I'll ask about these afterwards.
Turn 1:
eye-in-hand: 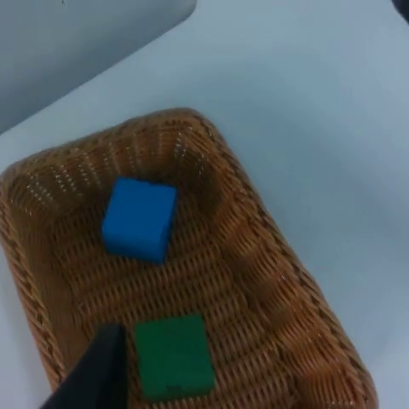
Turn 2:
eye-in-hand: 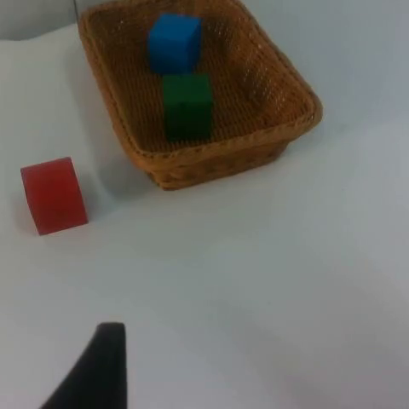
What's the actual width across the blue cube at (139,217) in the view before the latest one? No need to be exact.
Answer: 5 centimeters
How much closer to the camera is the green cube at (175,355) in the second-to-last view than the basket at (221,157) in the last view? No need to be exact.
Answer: 13 centimeters
